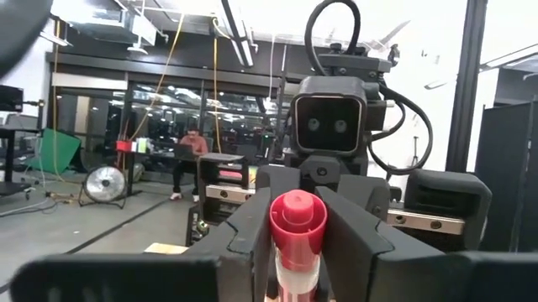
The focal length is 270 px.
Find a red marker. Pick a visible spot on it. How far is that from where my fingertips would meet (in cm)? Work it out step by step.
Where the fingertips would meet: at (295, 201), depth ≈ 11.0 cm
Red marker: at (298, 217), depth ≈ 8.3 cm
Forward = object depth - fingertip depth = 8.3 - 11.0 = -2.7 cm
Right of the fingertips ≈ -0.2 cm
Down from the fingertips ≈ 0.0 cm
Total distance = √(forward² + right² + down²) = √((-2.7)² + (-0.2)² + 0.0²) = 2.7 cm
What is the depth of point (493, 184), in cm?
229.5
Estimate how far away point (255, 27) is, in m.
4.08
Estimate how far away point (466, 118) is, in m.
0.61
